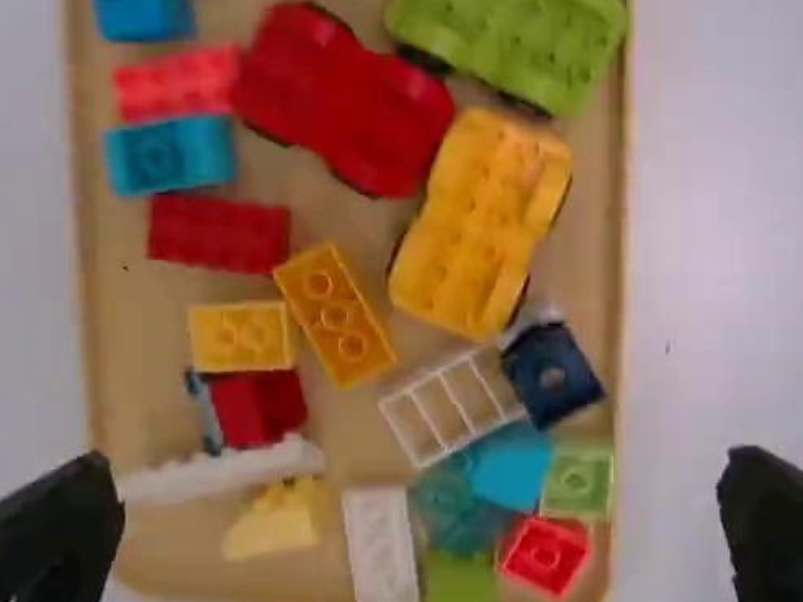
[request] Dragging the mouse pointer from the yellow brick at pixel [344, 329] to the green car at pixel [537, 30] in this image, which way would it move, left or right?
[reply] right
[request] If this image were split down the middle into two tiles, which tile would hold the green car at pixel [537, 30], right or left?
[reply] right
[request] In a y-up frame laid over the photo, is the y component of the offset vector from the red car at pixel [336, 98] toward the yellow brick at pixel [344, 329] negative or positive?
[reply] negative
